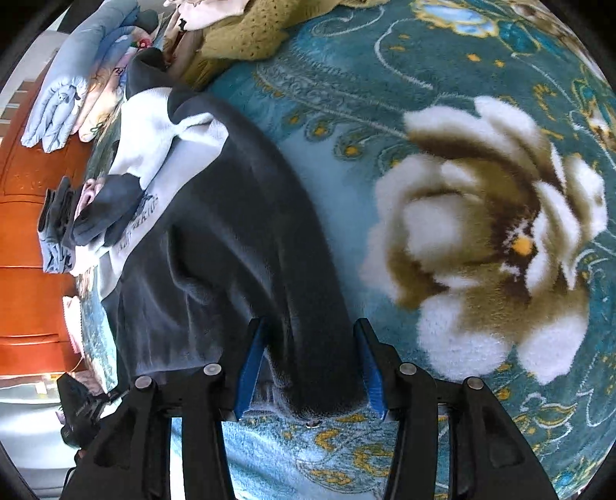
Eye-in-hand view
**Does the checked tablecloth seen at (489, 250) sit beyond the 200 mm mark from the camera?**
I don't see a checked tablecloth.

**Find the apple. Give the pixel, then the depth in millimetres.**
No apple in view, so I can't say.

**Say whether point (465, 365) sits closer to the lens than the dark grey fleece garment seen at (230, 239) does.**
Yes

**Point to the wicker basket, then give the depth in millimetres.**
The camera can't see the wicker basket from here.

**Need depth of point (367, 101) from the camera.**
118 mm

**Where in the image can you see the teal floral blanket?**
(385, 96)

